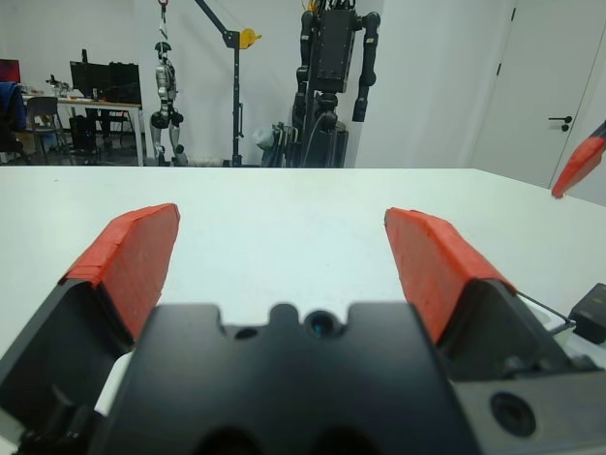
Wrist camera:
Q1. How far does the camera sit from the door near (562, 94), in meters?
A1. 2.007 meters.

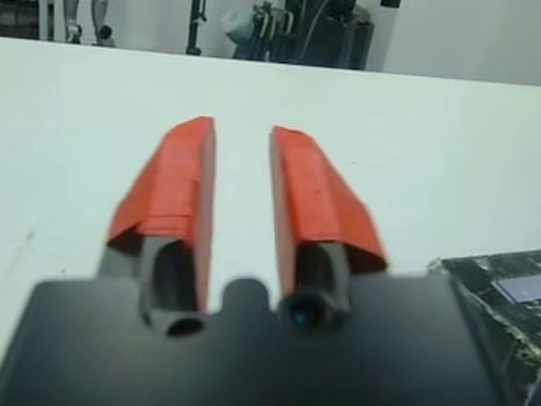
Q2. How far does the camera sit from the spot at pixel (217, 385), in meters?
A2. 0.052 meters.

